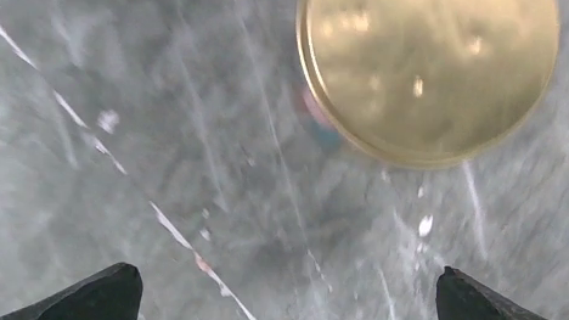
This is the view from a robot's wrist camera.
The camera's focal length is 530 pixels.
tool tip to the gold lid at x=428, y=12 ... 3.6 inches
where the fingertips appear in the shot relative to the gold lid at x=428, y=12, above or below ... below
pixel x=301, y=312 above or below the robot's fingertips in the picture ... below
